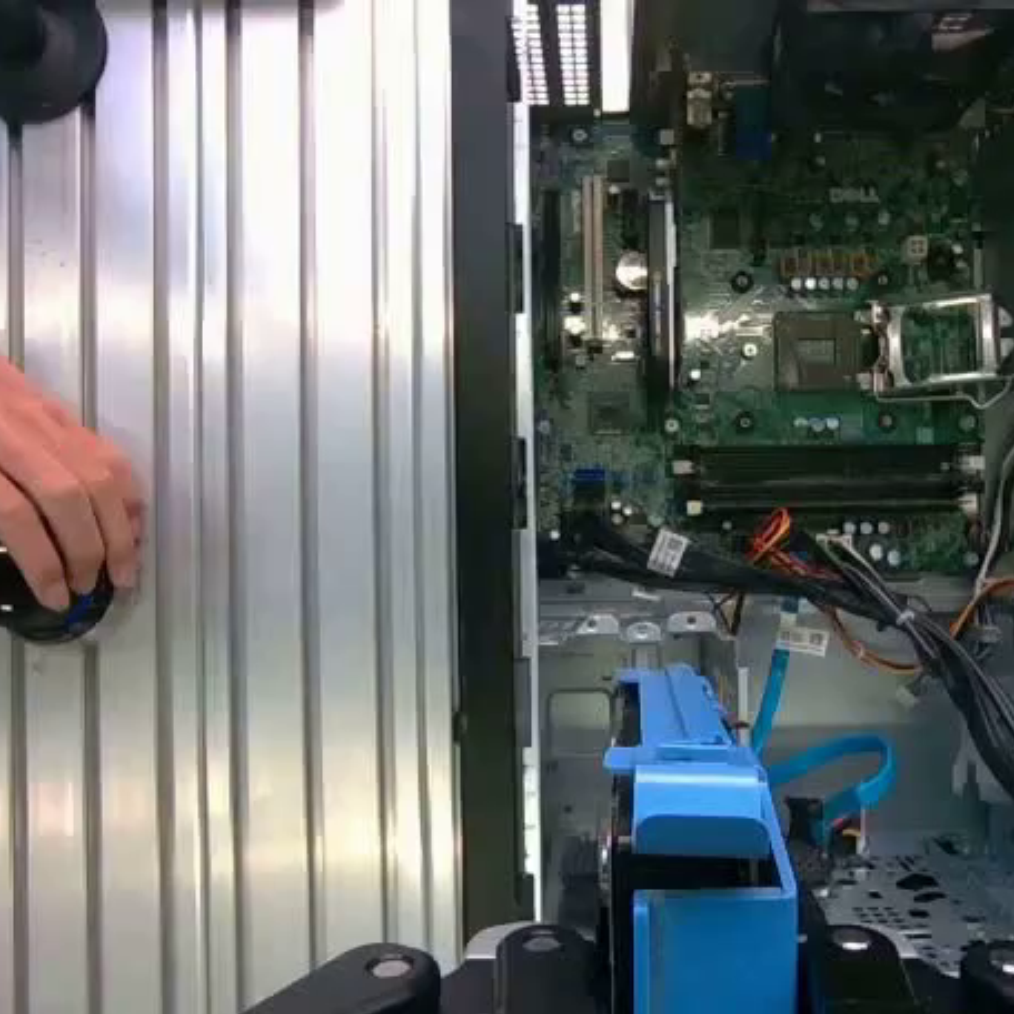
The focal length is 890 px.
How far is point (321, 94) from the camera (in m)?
0.482
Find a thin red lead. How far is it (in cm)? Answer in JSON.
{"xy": [768, 537], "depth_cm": 40.0}
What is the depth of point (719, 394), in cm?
46.6
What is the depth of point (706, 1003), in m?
0.109
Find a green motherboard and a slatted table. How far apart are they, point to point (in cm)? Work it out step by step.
Green motherboard: pixel (808, 334), depth: about 46.6 cm
Slatted table: pixel (254, 559), depth: about 47.8 cm
Gap in the image plane: about 32.0 cm
Depth gap = 47.8 - 46.6 = 1.2 cm
Total distance = sqrt(gap in the image plane^2 + depth gap^2) = sqrt(32.0^2 + 1.2^2) = 32.0 cm
